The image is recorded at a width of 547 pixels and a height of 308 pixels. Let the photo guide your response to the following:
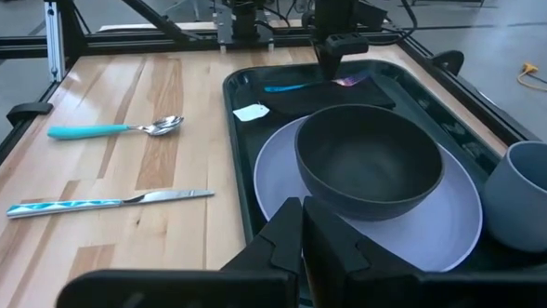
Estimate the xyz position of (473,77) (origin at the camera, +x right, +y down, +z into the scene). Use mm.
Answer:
(1626, -619, 2463)

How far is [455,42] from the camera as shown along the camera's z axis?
2.971 m

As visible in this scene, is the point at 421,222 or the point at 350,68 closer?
the point at 421,222

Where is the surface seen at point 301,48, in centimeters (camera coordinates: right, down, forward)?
(6.3, -23.8, 69.0)

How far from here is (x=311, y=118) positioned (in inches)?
13.53

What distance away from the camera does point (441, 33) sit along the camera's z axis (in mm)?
3121

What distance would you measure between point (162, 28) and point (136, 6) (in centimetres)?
6.3

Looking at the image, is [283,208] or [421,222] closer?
[283,208]

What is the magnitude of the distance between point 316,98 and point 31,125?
45.7cm

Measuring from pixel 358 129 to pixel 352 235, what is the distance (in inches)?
12.25

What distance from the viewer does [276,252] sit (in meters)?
0.065

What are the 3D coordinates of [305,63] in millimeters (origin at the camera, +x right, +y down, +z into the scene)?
(61, -175, 590)

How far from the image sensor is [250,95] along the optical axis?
0.524 metres

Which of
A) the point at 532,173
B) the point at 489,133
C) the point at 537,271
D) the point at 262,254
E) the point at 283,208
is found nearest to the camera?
the point at 262,254

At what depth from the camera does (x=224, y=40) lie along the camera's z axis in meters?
0.666

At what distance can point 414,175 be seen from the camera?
32.4 cm

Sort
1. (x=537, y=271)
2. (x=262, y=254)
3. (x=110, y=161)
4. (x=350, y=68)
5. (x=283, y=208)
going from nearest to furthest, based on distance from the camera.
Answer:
1. (x=262, y=254)
2. (x=283, y=208)
3. (x=537, y=271)
4. (x=110, y=161)
5. (x=350, y=68)

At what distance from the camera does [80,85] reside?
21.93 inches

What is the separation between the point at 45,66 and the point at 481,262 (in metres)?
0.837

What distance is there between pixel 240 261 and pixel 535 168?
381 millimetres

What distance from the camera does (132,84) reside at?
1.839 feet

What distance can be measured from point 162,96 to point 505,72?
117.52 inches

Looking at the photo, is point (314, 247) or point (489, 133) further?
point (489, 133)
